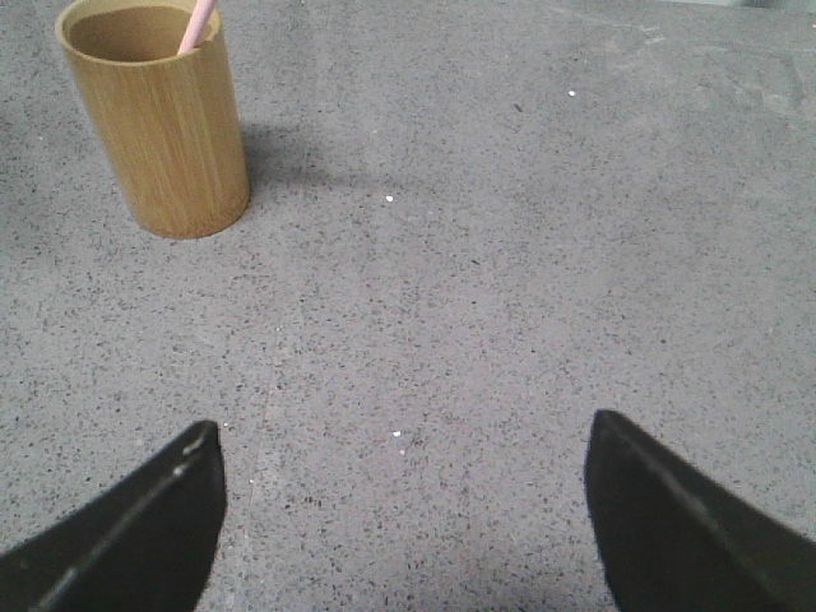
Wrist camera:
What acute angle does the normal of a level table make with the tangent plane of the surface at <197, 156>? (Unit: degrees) 4 degrees
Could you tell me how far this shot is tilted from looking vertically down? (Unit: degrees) 36 degrees
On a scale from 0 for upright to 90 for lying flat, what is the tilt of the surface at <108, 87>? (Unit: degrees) 1 degree
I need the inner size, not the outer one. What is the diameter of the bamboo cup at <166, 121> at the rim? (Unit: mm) 70 mm
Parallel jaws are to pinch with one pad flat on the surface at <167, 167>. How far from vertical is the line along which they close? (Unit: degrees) 86 degrees
